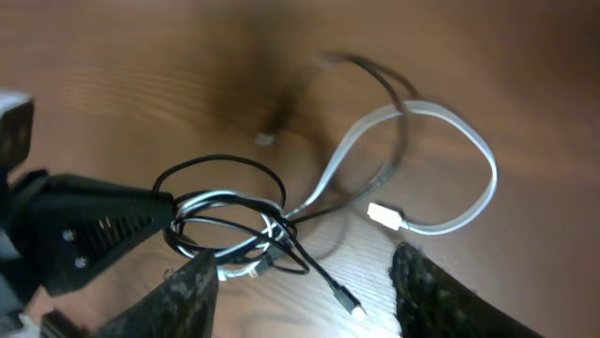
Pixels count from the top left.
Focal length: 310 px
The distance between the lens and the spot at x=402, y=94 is 26 centimeters.
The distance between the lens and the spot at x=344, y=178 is 29 centimeters.
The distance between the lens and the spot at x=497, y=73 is 22 centimeters.
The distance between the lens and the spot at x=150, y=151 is 43 centimeters.
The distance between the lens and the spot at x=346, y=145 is 28 centimeters.
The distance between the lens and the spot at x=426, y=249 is 25 centimeters.
